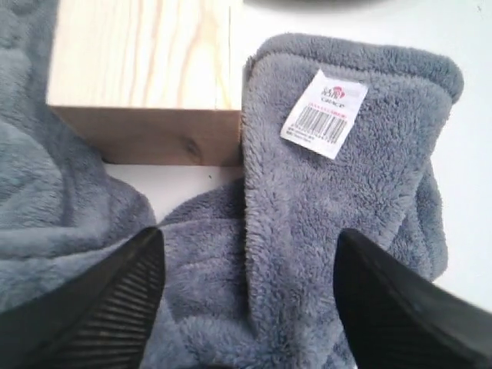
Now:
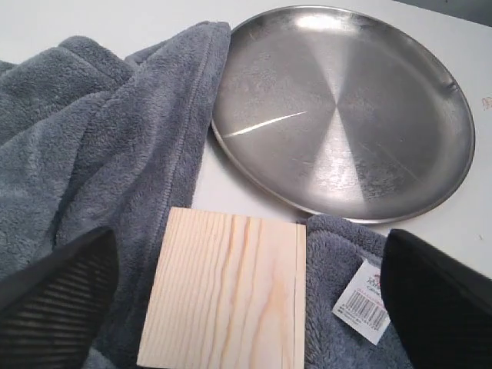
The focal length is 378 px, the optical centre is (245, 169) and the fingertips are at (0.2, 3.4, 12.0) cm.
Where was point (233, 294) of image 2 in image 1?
[154, 26]
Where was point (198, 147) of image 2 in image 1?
out of view
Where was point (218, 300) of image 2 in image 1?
[138, 35]
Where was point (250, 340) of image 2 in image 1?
[178, 71]
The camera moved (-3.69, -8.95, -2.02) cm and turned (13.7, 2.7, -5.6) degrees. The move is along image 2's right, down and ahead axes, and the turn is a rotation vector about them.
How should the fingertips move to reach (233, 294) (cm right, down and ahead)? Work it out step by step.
Match in image 1: (154, 26)
Lens distortion: small
Corrected for the turn = (154, 26) rotated by (-13.7, -2.7, 5.6) degrees = (150, 113)
Parallax in y = 113 - 294 = -181 px
Pixels from centre = 113 - 169 = -56 px
Depth = (focal length · move down - pixels from centre · move ahead) / parallax = (378 · (-8.95) - (-56) · (-2.02)) / (-181) = (-3383.1 - 113.12) / (-181) = -3496.22 / (-181) = 19.3 cm
Right of the camera = (x - centre x) · depth / focal length = (233 - 245) · 19.3 / 378 = -0.6 cm
Down from the camera = (y - centre y) · depth / focal length = (294 - 169) · 19.3 / 378 = 6.4 cm
From the fingertips = (right, down, depth) - fingertips = (-0.6, 6.4, 19.3) - (0.2, 3.4, 12.0) = (-0.8, 3.0, 7.3) cm
Would the fingertips close on that exact spot? no
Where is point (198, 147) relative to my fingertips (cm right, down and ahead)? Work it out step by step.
Match in image 1: out of view, so can't triangulate
Depth by eye ≈ 32.1 cm
Right of the camera = (x - centre x) · depth / focal length = (198 - 245) · 32.1 / 378 = -4.0 cm
Down from the camera = (y - centre y) · depth / focal length = (147 - 169) · 32.1 / 378 = -1.9 cm
From the fingertips = (right, down, depth) - fingertips = (-4.0, -1.9, 32.1) - (0.2, 3.4, 12.0) = (-4.2, -5.3, 20.1) cm
Would the fingertips close on that exact spot? no
